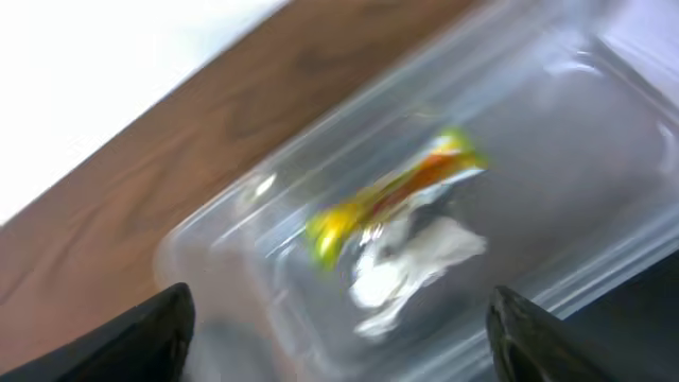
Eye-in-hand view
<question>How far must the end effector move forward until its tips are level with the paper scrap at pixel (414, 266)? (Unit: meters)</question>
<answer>0.112 metres</answer>
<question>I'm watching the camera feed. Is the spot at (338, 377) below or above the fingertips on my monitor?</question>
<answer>below</answer>
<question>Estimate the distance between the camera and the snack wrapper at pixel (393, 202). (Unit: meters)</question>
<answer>0.240 metres</answer>
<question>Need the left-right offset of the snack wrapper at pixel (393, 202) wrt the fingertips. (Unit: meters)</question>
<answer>0.039 metres right</answer>
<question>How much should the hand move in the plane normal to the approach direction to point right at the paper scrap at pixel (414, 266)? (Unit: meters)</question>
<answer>0.050 metres right; 0.068 metres down</answer>
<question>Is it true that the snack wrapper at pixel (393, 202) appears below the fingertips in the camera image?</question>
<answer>no</answer>
